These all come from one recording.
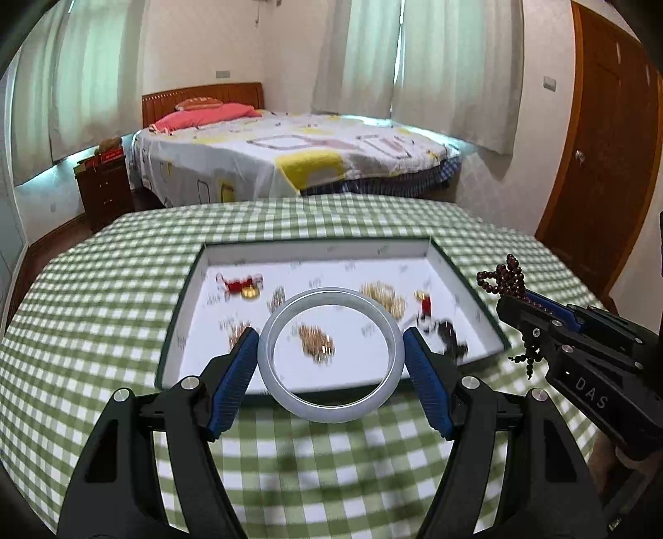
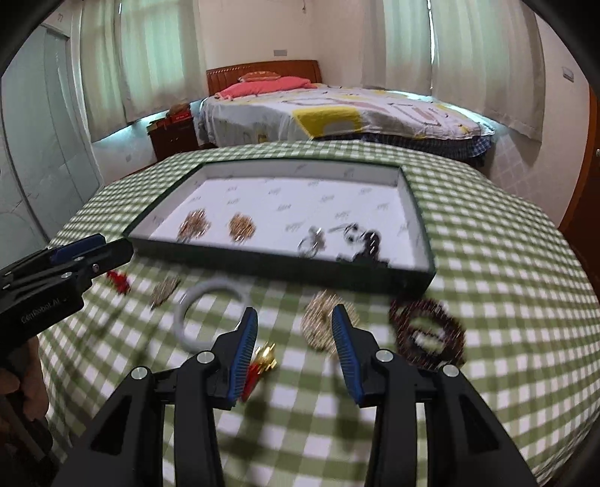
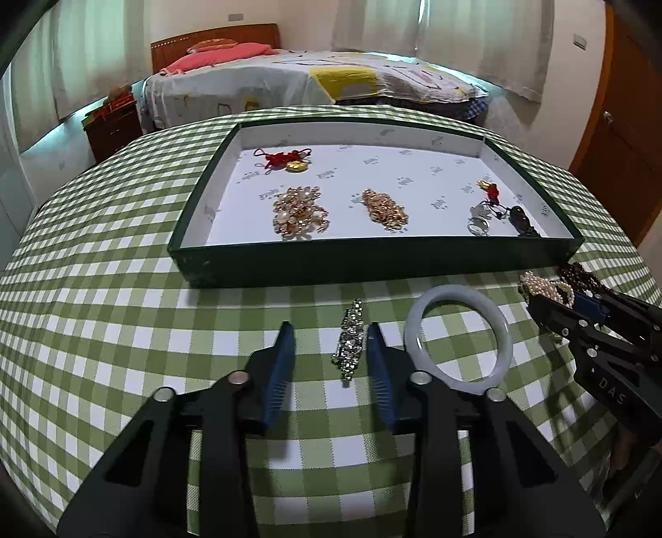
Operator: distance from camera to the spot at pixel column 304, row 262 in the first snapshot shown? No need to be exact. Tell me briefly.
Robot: Estimated at 346 mm.
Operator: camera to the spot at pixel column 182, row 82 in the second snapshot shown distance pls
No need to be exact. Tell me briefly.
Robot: Roughly 1613 mm.
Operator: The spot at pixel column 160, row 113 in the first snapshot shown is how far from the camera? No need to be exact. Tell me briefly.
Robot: About 1591 mm from the camera.
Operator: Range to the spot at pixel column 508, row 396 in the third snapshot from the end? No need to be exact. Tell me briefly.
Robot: 66 mm from the camera.
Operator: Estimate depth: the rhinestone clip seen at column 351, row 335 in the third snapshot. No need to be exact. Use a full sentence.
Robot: The camera is 126 mm from the rhinestone clip seen at column 351, row 335 in the third snapshot.
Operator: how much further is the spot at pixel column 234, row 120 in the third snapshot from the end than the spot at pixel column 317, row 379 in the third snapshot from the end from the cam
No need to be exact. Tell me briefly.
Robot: Roughly 1477 mm.
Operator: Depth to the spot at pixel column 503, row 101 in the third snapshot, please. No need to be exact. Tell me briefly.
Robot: Approximately 1093 mm.
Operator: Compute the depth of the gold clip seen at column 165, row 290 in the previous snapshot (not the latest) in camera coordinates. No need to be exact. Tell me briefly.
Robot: Roughly 197 mm.
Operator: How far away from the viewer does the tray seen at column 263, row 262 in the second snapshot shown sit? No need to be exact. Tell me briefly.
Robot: Roughly 183 mm from the viewpoint.
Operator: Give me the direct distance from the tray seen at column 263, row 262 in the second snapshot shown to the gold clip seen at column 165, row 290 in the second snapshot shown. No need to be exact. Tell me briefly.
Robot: approx 104 mm
